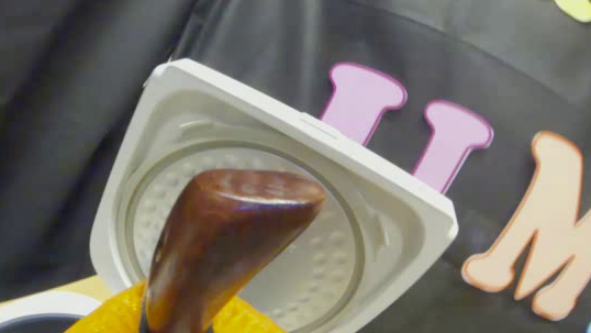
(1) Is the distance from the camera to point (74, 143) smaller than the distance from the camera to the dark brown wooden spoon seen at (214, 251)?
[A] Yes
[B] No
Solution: B
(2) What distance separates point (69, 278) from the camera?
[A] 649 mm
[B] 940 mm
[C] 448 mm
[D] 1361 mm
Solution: A
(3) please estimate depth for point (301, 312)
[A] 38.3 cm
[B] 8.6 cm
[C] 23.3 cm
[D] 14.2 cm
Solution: C
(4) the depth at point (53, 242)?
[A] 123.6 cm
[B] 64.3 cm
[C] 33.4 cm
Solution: B
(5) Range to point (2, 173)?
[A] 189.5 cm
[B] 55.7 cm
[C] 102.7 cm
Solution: B
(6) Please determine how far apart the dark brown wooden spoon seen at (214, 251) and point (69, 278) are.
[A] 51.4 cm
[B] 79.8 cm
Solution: B
